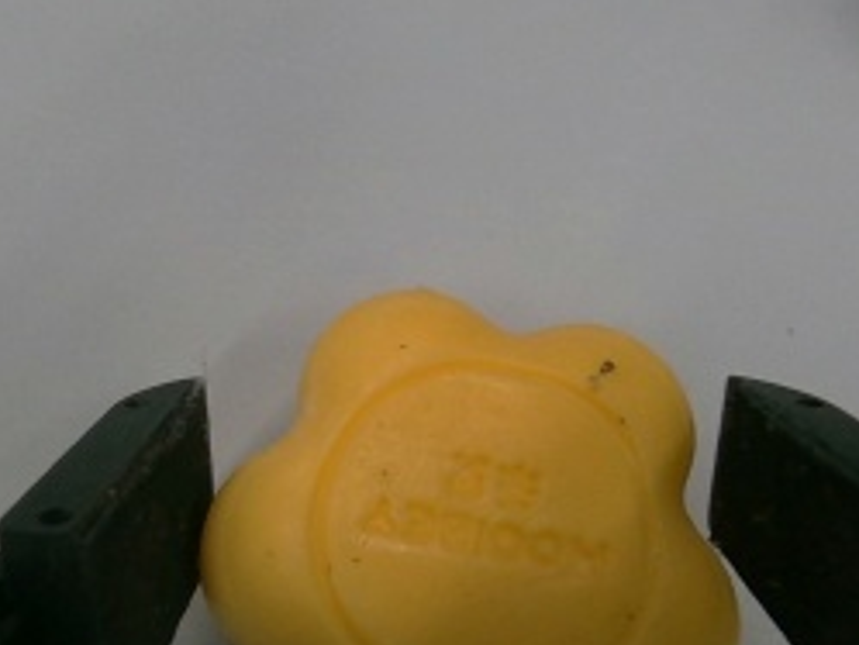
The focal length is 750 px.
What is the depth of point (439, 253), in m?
0.133
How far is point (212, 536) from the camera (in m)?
0.078
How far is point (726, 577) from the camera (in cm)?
7.6
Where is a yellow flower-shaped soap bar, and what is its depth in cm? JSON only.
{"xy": [463, 570], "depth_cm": 8.3}
